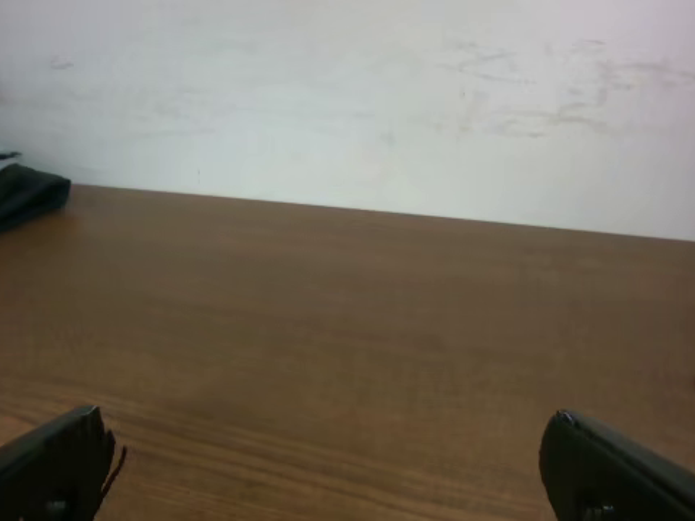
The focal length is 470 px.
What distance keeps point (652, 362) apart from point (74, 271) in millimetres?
539

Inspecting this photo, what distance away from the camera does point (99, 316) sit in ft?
1.342

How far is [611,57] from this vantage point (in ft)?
1.632

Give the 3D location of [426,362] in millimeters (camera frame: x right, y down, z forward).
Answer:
(61, 80, 372)

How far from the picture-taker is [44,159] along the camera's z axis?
2.261 ft

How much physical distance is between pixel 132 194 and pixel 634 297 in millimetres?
636

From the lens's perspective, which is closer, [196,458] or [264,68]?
[196,458]

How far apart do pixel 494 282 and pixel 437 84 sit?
0.775ft

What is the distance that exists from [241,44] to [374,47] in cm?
16.1

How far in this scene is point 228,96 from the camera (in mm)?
590

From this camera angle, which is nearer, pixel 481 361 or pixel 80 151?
pixel 481 361

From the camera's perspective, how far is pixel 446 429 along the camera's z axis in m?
0.315

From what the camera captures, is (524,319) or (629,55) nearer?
(524,319)

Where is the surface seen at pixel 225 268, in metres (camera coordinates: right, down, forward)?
(-0.129, 0.008, 0.489)

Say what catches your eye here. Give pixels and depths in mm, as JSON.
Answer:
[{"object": "white wall", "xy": [343, 102], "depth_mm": 569}]

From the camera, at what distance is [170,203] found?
642 millimetres

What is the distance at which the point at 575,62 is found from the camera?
0.506m

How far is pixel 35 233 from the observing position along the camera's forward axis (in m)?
0.552
